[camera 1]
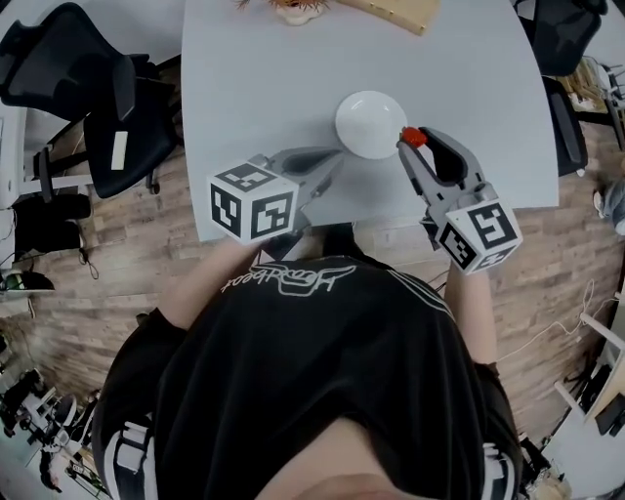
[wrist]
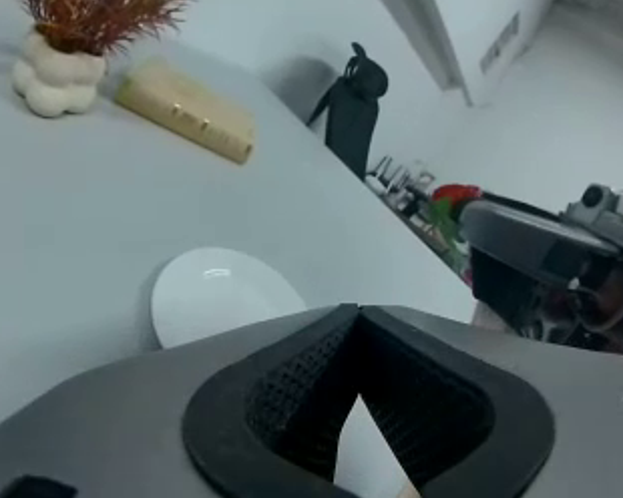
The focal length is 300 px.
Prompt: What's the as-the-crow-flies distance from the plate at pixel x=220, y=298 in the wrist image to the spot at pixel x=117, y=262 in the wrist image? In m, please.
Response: 0.092 m

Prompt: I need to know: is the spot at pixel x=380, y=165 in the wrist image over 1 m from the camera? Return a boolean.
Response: True

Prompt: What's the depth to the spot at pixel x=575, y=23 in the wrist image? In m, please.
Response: 1.697 m

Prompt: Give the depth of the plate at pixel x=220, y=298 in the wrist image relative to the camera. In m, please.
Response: 0.280 m

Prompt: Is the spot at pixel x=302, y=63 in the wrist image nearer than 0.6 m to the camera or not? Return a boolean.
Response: False

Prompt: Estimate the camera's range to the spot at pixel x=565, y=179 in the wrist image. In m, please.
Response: 2.177 m

